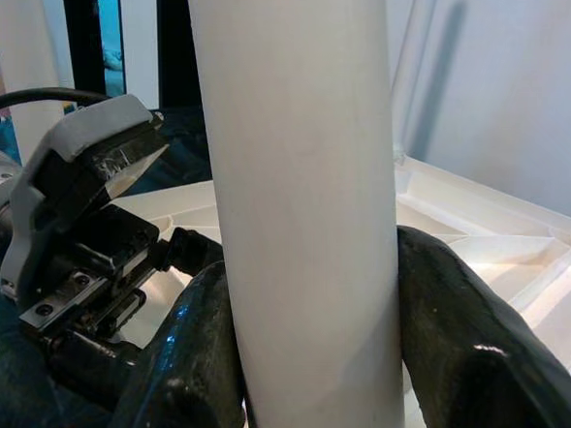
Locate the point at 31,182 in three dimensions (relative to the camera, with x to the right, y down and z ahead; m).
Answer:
(-0.086, -0.011, 0.129)

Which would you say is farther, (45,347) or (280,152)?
(45,347)

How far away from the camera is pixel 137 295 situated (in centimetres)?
18.1

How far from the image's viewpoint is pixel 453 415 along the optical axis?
6.2cm

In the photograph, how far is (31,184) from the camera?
0.13 metres

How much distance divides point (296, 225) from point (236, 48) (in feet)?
0.10

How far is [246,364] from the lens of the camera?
0.07 m

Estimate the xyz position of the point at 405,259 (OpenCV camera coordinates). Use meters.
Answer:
(0.023, 0.009, 0.076)

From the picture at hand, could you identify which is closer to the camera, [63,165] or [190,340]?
[190,340]

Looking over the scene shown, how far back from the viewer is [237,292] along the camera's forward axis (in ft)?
0.23

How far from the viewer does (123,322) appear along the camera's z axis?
0.569 feet

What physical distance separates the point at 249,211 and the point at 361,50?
0.03 metres

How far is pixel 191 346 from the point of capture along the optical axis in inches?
2.49

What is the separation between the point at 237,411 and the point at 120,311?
0.12 meters

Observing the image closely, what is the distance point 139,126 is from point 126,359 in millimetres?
86

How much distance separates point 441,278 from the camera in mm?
68

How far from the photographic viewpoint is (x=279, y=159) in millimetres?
63

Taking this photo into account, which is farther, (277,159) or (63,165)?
(63,165)

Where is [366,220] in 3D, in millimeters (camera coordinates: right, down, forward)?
(14, 1, 67)

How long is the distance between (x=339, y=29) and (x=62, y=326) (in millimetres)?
141

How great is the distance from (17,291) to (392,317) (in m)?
0.14
